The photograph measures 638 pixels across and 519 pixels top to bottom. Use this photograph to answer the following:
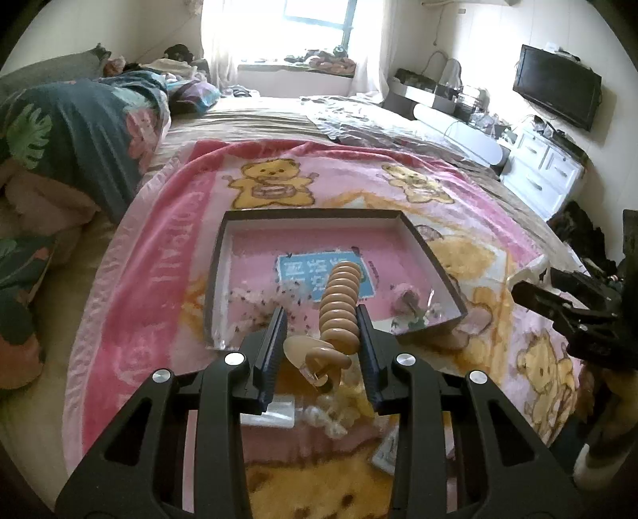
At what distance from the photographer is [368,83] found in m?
2.262

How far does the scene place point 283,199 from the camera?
0.458 m

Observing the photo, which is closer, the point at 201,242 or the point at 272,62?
the point at 201,242

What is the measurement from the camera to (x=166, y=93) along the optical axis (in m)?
0.736

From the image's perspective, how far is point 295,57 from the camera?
84.70 inches

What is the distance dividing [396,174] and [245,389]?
0.662 metres

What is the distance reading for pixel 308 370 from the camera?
3.68 inches

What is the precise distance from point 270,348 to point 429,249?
0.323m

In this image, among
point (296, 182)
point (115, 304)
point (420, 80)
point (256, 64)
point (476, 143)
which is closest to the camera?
point (115, 304)

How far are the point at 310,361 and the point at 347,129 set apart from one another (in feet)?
3.051

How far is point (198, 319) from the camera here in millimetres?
258

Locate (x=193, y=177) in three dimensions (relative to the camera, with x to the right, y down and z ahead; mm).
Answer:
(-278, -171, 475)

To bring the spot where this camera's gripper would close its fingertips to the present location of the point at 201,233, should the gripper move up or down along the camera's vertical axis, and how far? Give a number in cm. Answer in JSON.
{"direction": "up", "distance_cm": 6.9}

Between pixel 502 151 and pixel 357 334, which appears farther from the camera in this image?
pixel 502 151

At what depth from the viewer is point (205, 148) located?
542mm

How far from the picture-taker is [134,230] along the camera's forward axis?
1.068 feet

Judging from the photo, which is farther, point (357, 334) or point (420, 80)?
point (420, 80)

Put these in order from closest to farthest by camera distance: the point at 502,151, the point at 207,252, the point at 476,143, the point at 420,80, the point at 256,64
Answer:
the point at 207,252 → the point at 502,151 → the point at 476,143 → the point at 256,64 → the point at 420,80

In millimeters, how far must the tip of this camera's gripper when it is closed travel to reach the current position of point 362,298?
188

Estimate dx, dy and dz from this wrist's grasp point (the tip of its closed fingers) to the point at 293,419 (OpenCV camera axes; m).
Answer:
(-0.021, 0.107, 0.046)

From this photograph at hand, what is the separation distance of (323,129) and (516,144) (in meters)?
1.441

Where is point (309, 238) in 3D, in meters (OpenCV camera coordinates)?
(-0.015, -0.024, 0.382)

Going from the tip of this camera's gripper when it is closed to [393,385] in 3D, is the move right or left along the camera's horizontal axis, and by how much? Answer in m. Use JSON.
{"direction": "right", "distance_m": 0.024}

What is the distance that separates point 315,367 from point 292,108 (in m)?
1.319

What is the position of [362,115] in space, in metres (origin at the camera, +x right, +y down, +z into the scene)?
(0.243, -0.772, 1.193)

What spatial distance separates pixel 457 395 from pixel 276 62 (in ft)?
9.825

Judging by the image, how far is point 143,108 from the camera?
335mm
